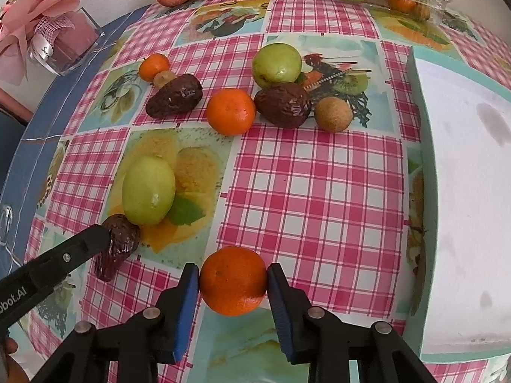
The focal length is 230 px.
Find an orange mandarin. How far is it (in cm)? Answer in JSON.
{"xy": [233, 279], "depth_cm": 10.9}
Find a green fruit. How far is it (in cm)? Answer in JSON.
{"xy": [149, 191], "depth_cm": 14.6}
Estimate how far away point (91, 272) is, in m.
0.18
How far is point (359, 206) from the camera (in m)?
0.13
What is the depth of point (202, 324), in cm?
14.1
